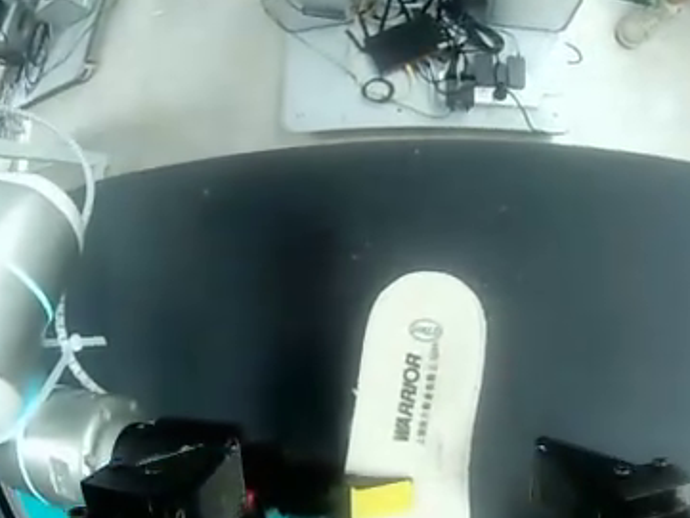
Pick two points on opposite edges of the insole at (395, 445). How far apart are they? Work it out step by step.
True span ~ 6.8 cm
Endpoints: (350, 442), (468, 452)
Span in pixels = sqrt((468 - 350)**2 + (452 - 442)**2) = 118 px
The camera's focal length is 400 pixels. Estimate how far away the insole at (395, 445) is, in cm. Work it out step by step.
Distance = focal length * true span / span in pixels = 400 * 6.8 / 118 = 23.1 cm
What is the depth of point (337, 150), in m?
0.37
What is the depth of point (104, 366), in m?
0.45
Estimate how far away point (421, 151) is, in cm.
36.3
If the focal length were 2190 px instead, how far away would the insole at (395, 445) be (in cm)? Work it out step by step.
Distance = focal length * true span / span in pixels = 2190 * 6.8 / 118 = 126.2 cm
